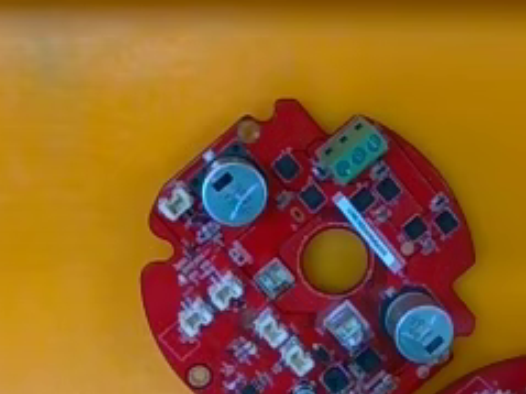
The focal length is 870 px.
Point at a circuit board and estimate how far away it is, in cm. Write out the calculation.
Location: (234, 307)
Edges: (188, 383), (425, 159)
Span in the image = √((425 - 188)² + (383 - 159)²) = 326 px
Actual span ≈ 9.1 cm
Depth = focal length × actual span / span in the image = 870 × 9.1 / 326 = 24.3 cm
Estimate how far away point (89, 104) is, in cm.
22.9
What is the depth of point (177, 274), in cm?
23.4
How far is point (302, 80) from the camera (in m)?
0.229
